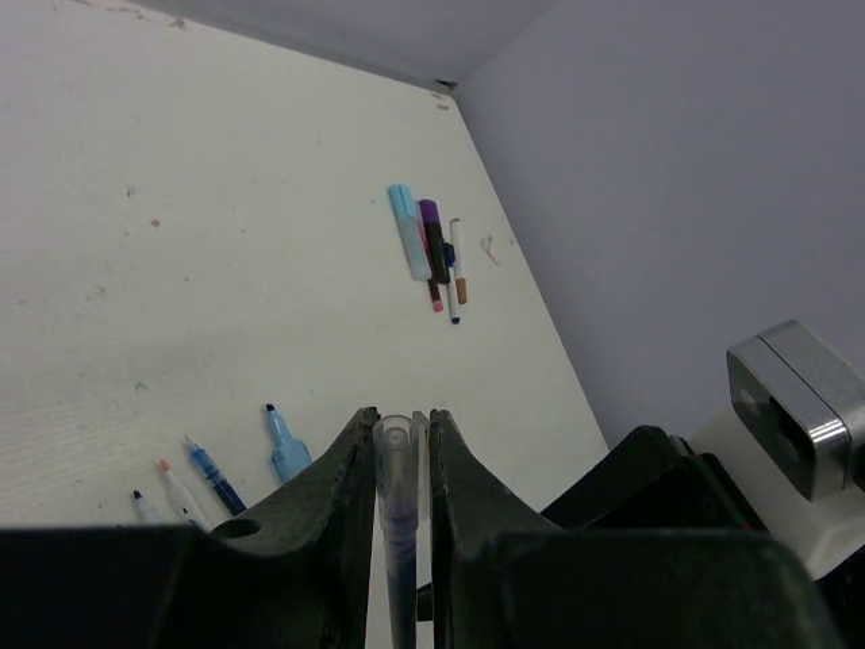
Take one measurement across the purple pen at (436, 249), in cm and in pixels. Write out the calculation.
True span ≈ 10.6 cm
Edge pixels: (427, 200), (443, 284)
Span in pixels = √((443 - 427)² + (284 - 200)²) = 86 px
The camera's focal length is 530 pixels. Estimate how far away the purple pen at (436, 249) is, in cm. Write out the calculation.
Distance = focal length · true span / span in pixels = 530 · 10.6 / 86 = 65.3 cm
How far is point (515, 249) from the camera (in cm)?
78.4
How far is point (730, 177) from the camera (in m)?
0.67
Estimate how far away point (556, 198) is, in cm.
81.0
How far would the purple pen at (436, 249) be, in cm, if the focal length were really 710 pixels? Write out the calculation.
Distance = focal length · true span / span in pixels = 710 · 10.6 / 86 = 87.5 cm
